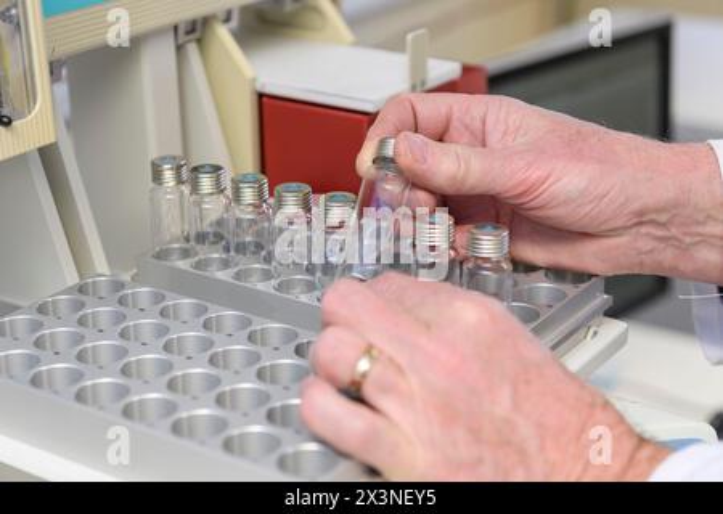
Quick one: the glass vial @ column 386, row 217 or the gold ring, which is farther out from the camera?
The glass vial.

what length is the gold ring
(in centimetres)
Approx. 2.2cm.

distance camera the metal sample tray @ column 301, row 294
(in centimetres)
Approx. 96.9cm.

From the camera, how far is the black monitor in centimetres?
Approx. 151.3cm.

